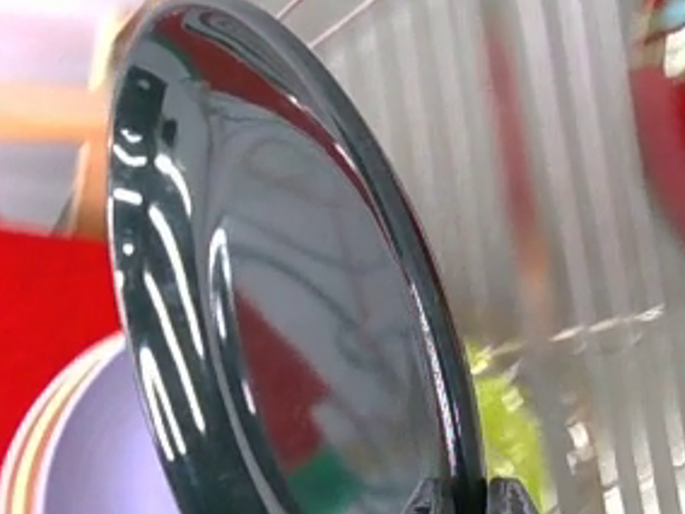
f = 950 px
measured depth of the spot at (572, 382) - 0.42 metres
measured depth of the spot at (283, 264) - 0.19 metres
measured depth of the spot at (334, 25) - 0.58 metres
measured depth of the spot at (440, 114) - 0.50 metres
